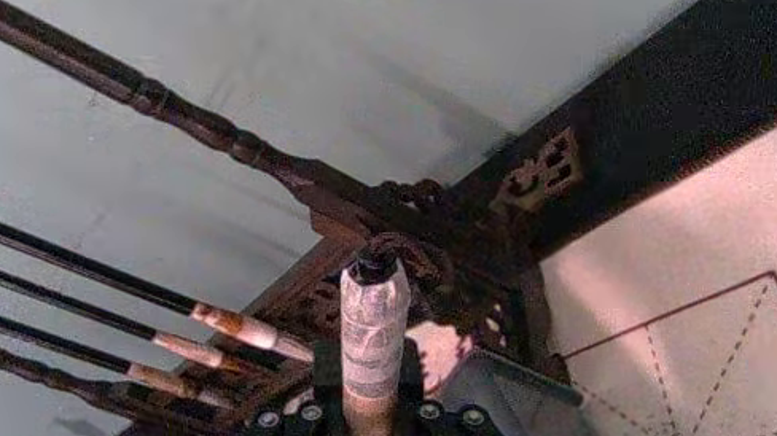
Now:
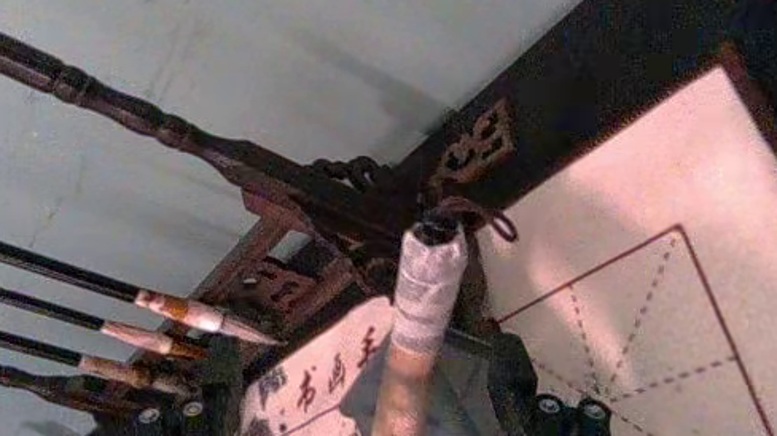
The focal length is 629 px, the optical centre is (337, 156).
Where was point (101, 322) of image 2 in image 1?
[153, 332]
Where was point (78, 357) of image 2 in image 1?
[127, 364]
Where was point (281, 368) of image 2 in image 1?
hidden
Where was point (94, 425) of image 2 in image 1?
[125, 427]
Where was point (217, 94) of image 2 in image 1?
[276, 107]
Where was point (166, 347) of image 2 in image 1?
[217, 361]
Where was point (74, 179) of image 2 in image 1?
[126, 184]
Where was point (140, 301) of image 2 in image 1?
[197, 314]
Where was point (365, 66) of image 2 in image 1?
[429, 85]
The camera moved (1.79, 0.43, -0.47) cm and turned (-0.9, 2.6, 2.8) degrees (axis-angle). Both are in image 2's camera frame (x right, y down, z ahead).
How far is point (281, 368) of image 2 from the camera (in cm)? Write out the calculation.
Same point in image 1: hidden, so can't triangulate
Depth by eye ≈ 44.0 cm
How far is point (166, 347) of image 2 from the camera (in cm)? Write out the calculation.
Same point in image 1: (217, 361)
Lens distortion: small
Without the rotation = (217, 361) rotated by (0.9, -2.6, -2.8) degrees = (198, 358)
Disparity in x = 198 − 166 = 32 px
Pixels from centre = 198 − 337 = -139 px
Depth = (focal length × move right − pixels from centre × move ahead) / disparity = (629 × 1.79 − (-139) × (-0.47)) / 32 = (1125.91 − 65.33) / 32 = 1060.58 / 32 = 33.1 cm
